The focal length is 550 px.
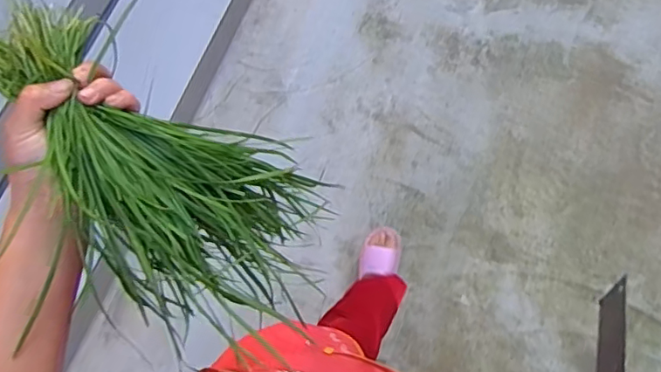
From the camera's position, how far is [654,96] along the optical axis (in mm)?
1626

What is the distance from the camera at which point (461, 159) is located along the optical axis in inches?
62.85

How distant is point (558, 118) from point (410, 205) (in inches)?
21.71

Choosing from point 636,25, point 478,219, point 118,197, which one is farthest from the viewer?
point 636,25

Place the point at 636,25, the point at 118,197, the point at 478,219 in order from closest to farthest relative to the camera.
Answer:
the point at 118,197, the point at 478,219, the point at 636,25

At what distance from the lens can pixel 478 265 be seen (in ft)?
4.886

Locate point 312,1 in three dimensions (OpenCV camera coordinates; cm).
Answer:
(-5.4, -59.1, 170.9)

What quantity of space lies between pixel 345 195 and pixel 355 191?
0.033 metres

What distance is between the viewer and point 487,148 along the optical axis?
160.2cm

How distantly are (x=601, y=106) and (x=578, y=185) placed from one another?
0.282m

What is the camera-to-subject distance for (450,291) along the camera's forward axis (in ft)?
4.858

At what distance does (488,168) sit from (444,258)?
1.005 feet

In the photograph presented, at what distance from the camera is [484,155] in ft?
5.248

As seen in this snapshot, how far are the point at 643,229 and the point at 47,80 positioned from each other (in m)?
1.577

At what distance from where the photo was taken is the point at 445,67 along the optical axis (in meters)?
1.668

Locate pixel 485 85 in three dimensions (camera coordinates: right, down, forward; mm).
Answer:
(483, -314, 1639)

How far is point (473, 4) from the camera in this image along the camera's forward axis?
1.741 m

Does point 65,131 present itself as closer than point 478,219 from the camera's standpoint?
Yes

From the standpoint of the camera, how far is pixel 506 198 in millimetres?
1559

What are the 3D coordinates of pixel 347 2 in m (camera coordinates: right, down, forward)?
(0.057, -0.589, 1.703)

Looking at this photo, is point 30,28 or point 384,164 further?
point 384,164

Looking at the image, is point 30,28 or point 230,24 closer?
point 30,28

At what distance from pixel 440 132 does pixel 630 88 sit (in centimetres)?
61.3
